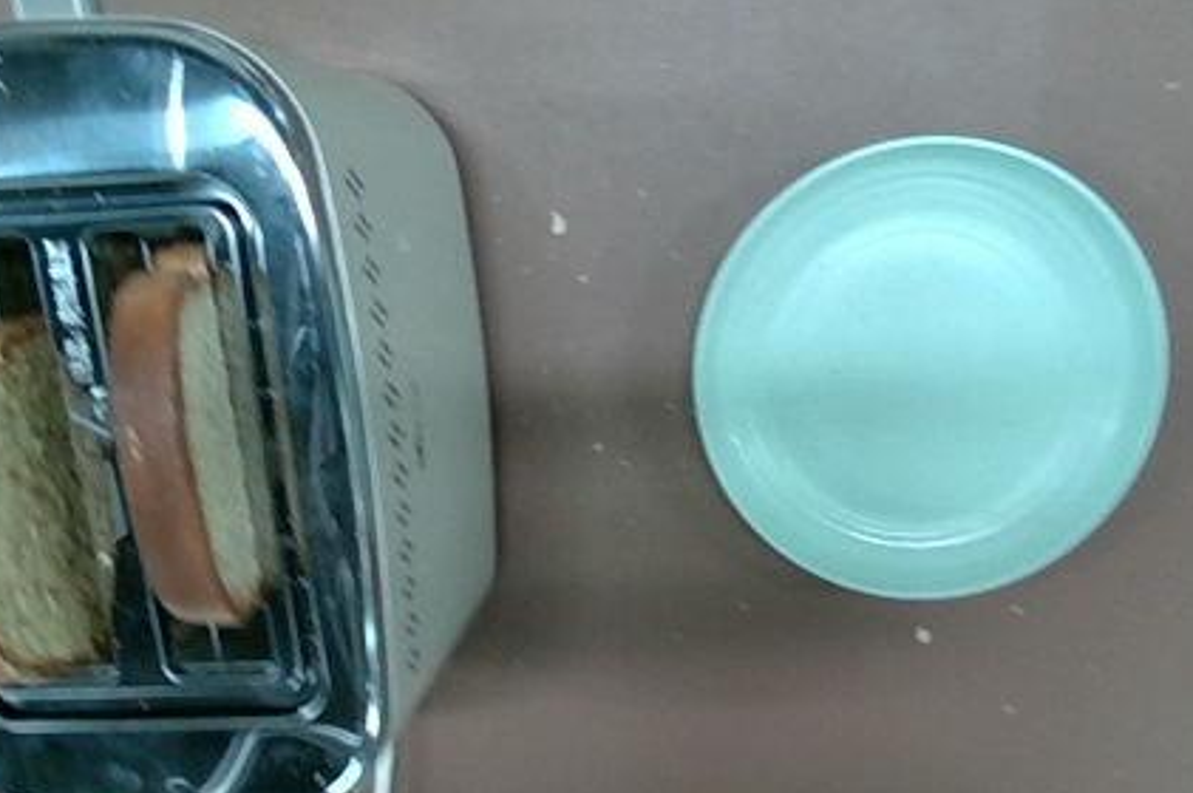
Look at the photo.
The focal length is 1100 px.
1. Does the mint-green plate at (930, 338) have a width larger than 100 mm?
Yep
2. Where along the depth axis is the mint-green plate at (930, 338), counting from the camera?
Somewhere near 19.0 in.
